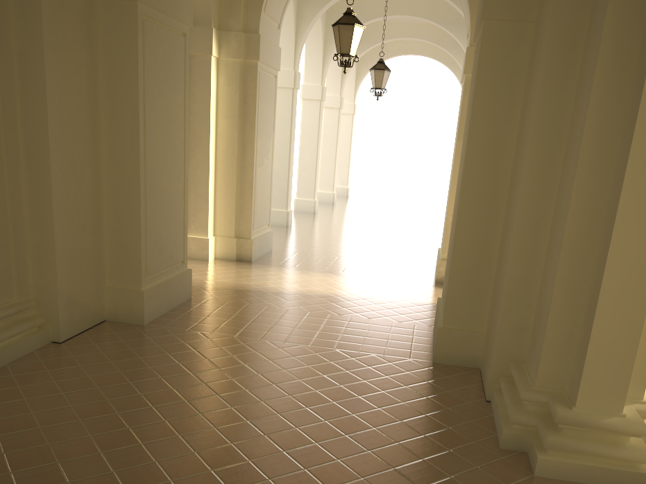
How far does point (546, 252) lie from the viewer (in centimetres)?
546

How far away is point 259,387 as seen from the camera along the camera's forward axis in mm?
5735

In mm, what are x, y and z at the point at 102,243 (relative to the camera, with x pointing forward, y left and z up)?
(7300, 2603, -32)

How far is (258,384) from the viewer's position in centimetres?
580

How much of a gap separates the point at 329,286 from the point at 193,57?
4590 millimetres

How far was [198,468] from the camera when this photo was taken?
4.19m

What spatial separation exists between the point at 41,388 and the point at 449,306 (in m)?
4.21

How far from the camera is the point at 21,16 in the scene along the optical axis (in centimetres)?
609

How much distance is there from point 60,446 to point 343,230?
13.1 m

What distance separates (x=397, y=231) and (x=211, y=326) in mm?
11024

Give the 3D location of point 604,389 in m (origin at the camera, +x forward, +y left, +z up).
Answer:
(4.48, -2.14, -1.12)

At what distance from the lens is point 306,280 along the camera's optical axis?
1052 cm

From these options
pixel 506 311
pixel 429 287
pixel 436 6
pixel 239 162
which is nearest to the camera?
pixel 506 311

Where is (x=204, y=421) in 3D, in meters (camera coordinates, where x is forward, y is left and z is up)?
(4.94, 0.99, -1.49)

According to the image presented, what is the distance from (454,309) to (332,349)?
4.84 ft

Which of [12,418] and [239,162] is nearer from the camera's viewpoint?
[12,418]

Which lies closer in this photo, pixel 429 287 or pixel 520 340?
pixel 520 340

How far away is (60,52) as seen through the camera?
6.36 metres

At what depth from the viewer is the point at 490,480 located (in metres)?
4.29

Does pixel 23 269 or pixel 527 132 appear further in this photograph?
pixel 23 269

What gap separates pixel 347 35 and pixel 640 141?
580cm

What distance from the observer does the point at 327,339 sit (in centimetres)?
736

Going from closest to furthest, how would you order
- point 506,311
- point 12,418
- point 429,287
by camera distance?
1. point 12,418
2. point 506,311
3. point 429,287
